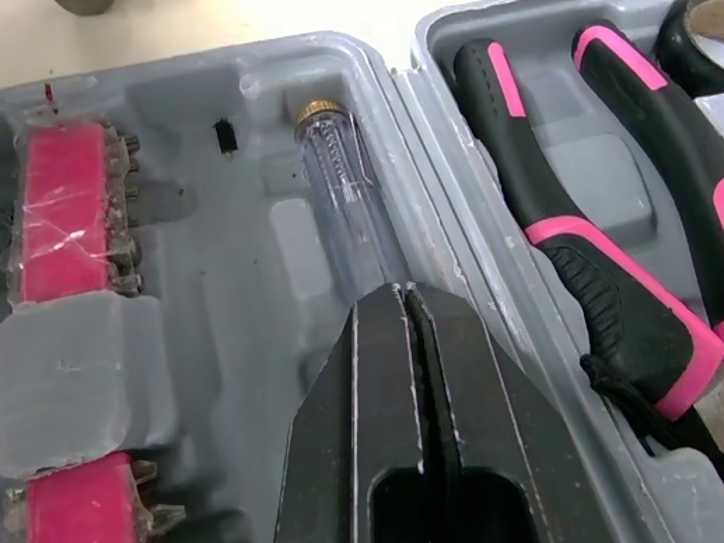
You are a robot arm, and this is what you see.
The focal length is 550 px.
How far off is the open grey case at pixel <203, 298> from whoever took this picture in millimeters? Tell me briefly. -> Estimated at 116 millimetres.
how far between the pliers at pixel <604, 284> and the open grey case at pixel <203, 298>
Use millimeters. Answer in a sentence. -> The distance is about 81 millimetres.
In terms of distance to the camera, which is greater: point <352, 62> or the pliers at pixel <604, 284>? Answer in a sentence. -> Point <352, 62> is more distant.
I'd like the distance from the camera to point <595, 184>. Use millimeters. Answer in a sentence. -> I'd estimate 124 millimetres.
